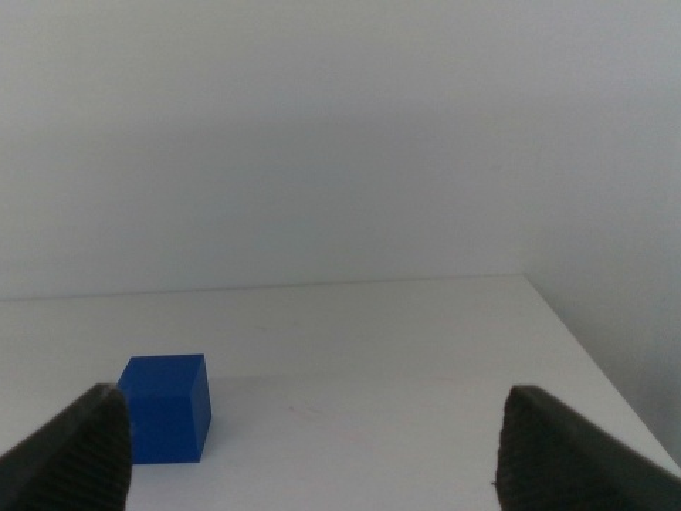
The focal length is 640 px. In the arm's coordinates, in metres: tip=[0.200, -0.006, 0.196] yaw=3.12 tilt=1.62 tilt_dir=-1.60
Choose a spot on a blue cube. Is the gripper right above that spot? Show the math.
Blue cube: at (166, 406)
Going straight down, the gripper lands: below the picture
Error right in the picture ≈ -0.087 m
Error up in the picture ≈ 0.244 m
Picture right, in the arm's axes = (cos(yaw), sin(yaw)) = (cos(3.12), sin(3.12)) = (-1.000, 0.022)
Picture up, in the arm's axes = (-sin(yaw), cos(yaw)) = (-0.022, -1.000)
Move = error right × picture right + error up × picture up = -0.087 × (-1.000, 0.022) + 0.244 × (-0.022, -1.000) = (0.082, -0.246) m
Target = tip + move = (0.200, -0.006) + (0.082, -0.246) = (0.282, -0.252) m
Length of the move = √(0.082² + (-0.246)²) = 0.259 m
Lined up (within 0.02 m)? 0.259 ≥ 0.02, so no
